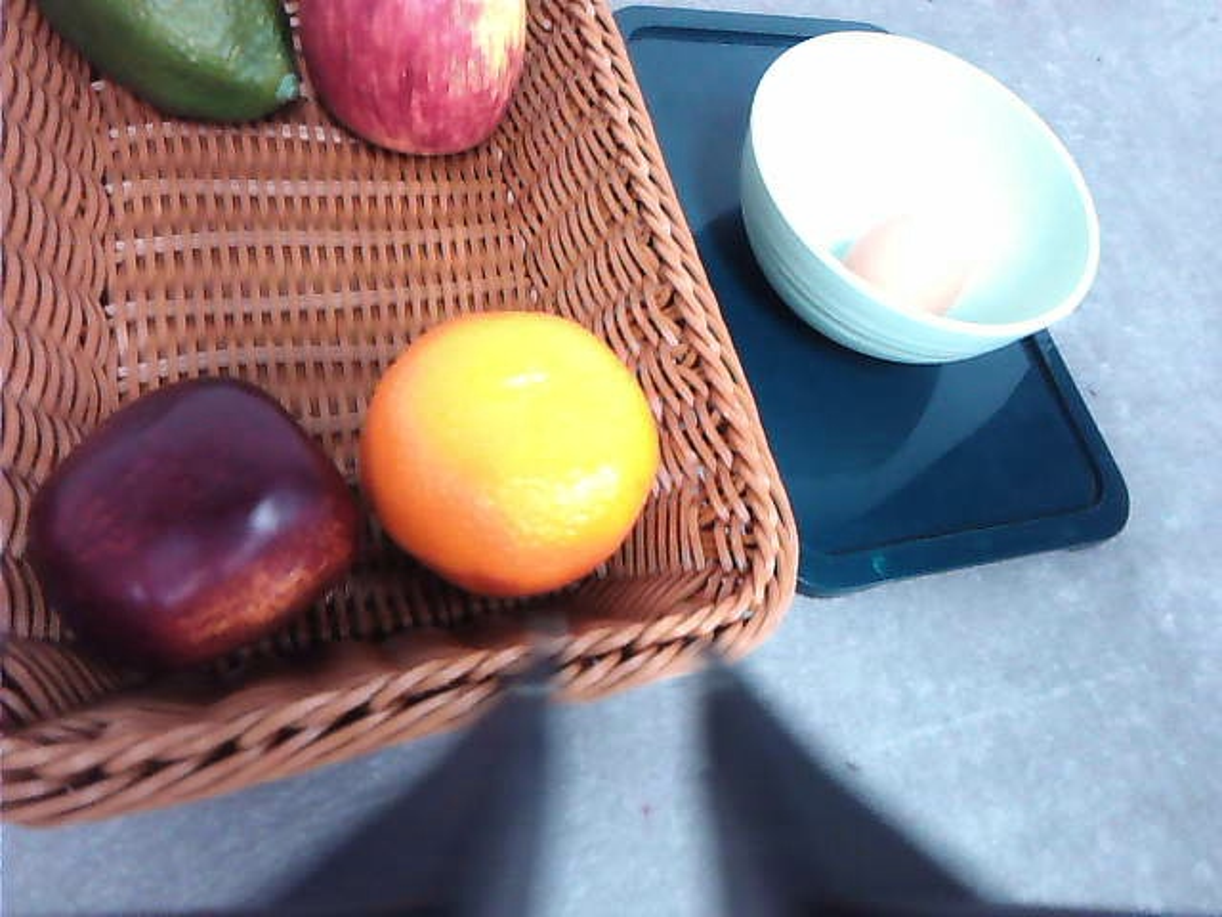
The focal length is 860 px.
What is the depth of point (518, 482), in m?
0.203
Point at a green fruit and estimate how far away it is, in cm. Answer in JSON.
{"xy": [205, 58], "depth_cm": 25.8}
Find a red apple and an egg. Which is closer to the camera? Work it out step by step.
Red apple: at (417, 75), depth ≈ 26.3 cm
Egg: at (919, 258), depth ≈ 34.5 cm
Comparison: 26.3 < 34.5
Closer: red apple
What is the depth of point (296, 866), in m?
0.216
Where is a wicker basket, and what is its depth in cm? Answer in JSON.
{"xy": [277, 253], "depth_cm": 27.7}
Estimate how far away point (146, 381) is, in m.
0.248
